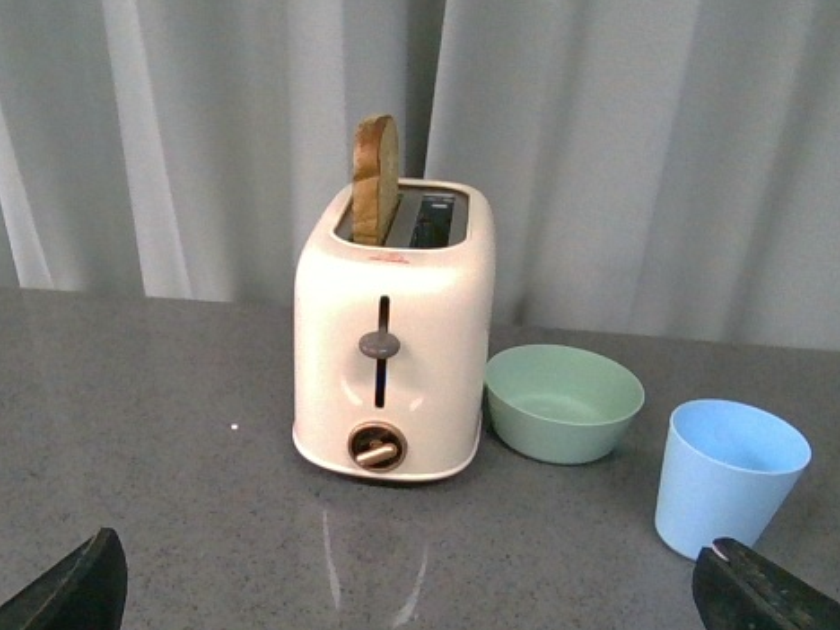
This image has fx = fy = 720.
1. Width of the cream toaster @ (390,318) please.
0.122 m.
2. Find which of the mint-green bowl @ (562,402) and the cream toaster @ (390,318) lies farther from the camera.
The mint-green bowl.
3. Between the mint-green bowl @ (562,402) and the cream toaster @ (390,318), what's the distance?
0.235 m.
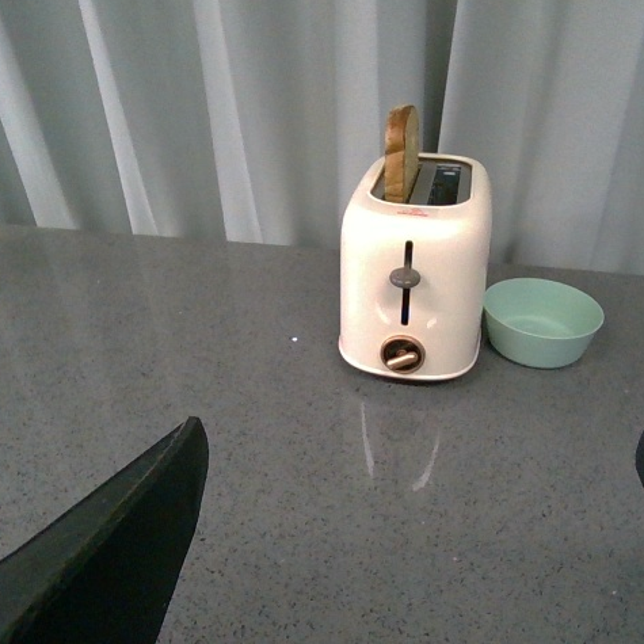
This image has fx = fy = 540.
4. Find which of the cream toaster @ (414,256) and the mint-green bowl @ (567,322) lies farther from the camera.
The mint-green bowl.
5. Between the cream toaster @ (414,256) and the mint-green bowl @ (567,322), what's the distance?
0.241 m.
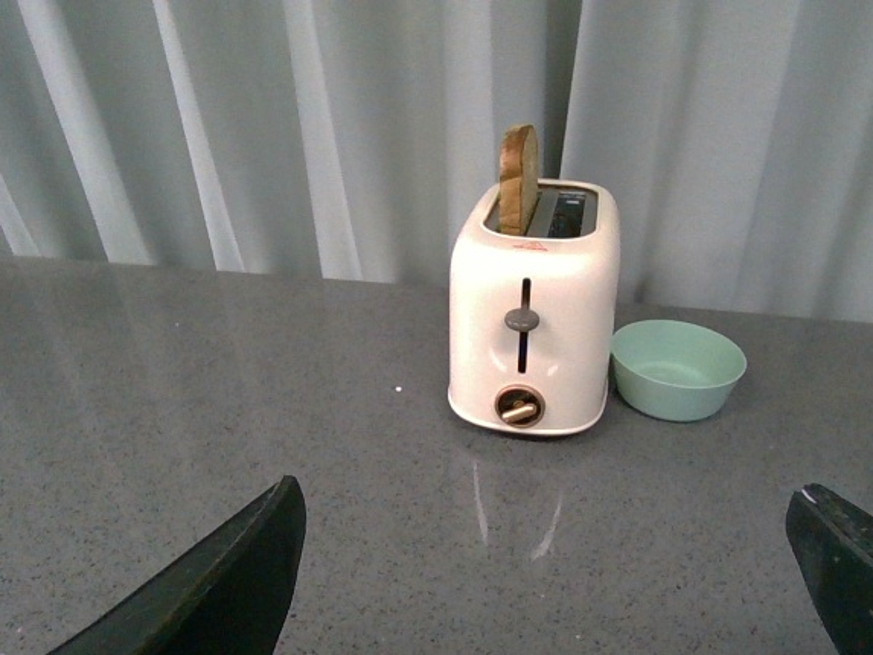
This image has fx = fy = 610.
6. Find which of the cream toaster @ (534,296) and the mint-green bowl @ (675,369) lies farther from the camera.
The mint-green bowl.
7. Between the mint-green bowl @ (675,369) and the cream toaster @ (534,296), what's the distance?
0.235 m.
